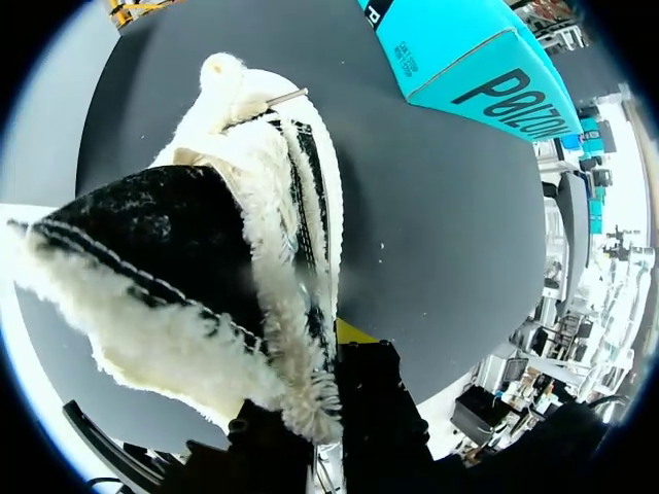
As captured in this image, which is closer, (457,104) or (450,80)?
(450,80)

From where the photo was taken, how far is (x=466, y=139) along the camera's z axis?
22.0cm

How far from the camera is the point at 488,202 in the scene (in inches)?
9.32

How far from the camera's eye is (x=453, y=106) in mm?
192

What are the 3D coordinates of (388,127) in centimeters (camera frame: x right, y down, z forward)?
(5.7, -11.6, 18.8)

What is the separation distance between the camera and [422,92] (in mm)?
169

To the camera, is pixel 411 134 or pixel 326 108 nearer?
pixel 326 108

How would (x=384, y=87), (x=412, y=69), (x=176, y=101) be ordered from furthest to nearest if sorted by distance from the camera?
(x=384, y=87) > (x=412, y=69) > (x=176, y=101)

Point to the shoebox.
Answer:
(484, 77)

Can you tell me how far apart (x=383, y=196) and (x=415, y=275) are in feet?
0.278

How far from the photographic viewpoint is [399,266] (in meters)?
0.199

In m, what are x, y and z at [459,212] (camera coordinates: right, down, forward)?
(0.150, -0.037, 0.219)

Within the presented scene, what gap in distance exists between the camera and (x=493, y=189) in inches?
9.44

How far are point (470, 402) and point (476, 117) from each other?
2.153m

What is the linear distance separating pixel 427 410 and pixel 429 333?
1.754 meters

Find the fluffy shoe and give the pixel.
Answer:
[238,237]

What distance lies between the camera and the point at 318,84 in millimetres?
166

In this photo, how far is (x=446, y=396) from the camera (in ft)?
4.257

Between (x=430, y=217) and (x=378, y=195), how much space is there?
6.5cm
